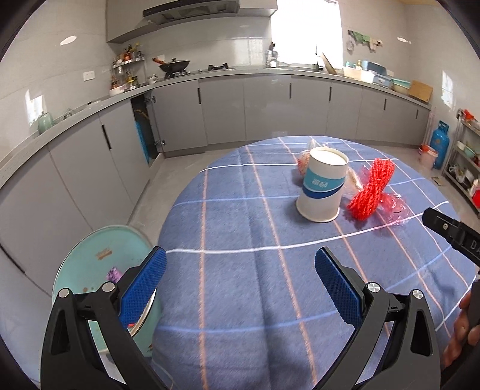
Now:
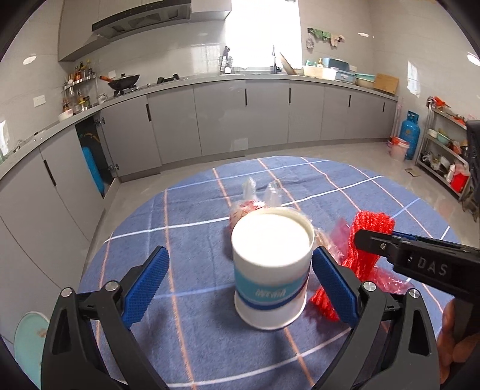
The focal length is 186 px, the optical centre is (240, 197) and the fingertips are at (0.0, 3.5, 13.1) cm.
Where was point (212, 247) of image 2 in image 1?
[286, 177]
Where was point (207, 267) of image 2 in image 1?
[284, 185]
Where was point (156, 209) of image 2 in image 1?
[242, 154]
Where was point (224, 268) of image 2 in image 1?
[294, 187]
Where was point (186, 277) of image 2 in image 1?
[271, 190]
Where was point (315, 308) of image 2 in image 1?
[350, 215]
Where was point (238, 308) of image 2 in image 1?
[299, 208]
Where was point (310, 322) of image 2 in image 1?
[349, 221]
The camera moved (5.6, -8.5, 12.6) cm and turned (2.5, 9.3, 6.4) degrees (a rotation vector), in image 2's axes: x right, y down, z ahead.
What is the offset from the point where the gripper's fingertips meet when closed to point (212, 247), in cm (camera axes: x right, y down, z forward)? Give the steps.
Same point in image 1: (286, 177)
Lens distortion: small
Without the rotation = (286, 177) rotated by (-2.5, -9.3, -6.4) degrees = (253, 182)
Shift in y = 182 - 247 = -65 px
Pixels from centre = 182 - 197 = -15 px
Depth = (focal length * move down - pixels from centre * move ahead) / shift = (186 * (-8.5) - (-15) * 12.6) / (-65) = (-1581 - (-189)) / (-65) = -1392 / (-65) = 21.4 cm
Right of the camera ~ -3.3 cm
Down from the camera ~ 6.0 cm
Offset = (right, down, depth) - fingertips = (-3.3, 6.0, 21.4) - (0.0, 3.5, 13.1) = (-3.3, 2.5, 8.3) cm
Would the fingertips close on that exact spot? no
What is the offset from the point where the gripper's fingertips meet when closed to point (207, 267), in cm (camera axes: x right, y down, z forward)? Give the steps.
Same point in image 1: (284, 185)
Lens distortion: small
Without the rotation = (284, 185) rotated by (-2.5, -9.3, -6.4) degrees = (252, 190)
Shift in y = 190 - 267 = -77 px
Pixels from centre = 190 - 197 = -7 px
Depth = (focal length * move down - pixels from centre * move ahead) / shift = (186 * (-8.5) - (-7) * 12.6) / (-77) = (-1581 - (-88.2)) / (-77) = -1492.8 / (-77) = 19.4 cm
Right of the camera ~ -3.7 cm
Down from the camera ~ 7.8 cm
Offset = (right, down, depth) - fingertips = (-3.7, 7.8, 19.4) - (0.0, 3.5, 13.1) = (-3.7, 4.3, 6.3) cm
Would the fingertips close on that exact spot? no
